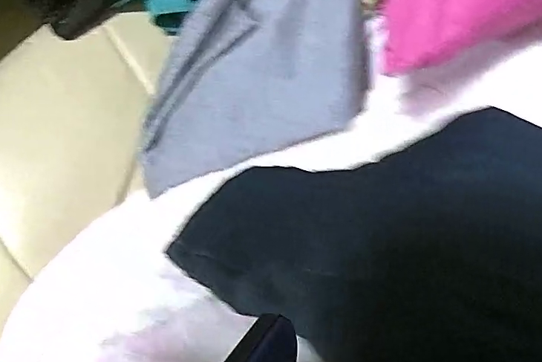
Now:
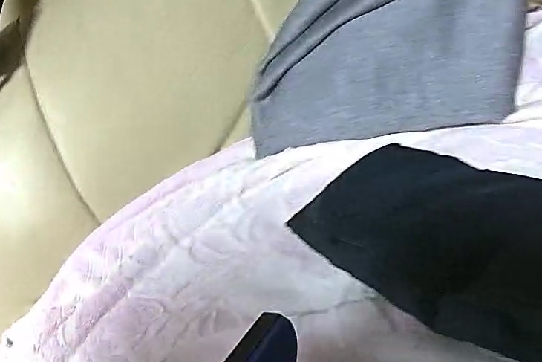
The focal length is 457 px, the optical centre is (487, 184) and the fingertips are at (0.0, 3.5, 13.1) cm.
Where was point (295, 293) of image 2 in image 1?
[170, 310]
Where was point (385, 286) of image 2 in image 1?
[233, 291]
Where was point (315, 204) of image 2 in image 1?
[187, 231]
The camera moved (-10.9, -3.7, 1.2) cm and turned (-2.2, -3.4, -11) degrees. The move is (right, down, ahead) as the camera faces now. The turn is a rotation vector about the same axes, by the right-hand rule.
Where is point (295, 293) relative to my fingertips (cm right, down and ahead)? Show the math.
Match in image 1: (170, 310)
Lens distortion: too large to triangulate
Depth by eye: about 27.7 cm
Right of the camera: about -12.7 cm
Down from the camera: about 7.2 cm
From the fingertips = (right, down, depth) - fingertips = (-12.7, 7.2, 27.7) - (0.0, 3.5, 13.1) = (-12.7, 3.7, 14.6) cm
Would the fingertips close on that exact spot? no
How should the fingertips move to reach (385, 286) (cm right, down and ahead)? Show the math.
Match in image 1: (233, 291)
Lens distortion: too large to triangulate
Depth by eye: about 24.8 cm
Right of the camera: about -5.7 cm
Down from the camera: about 5.7 cm
From the fingertips = (right, down, depth) - fingertips = (-5.7, 5.7, 24.8) - (0.0, 3.5, 13.1) = (-5.7, 2.2, 11.7) cm
Would the fingertips close on that exact spot? no
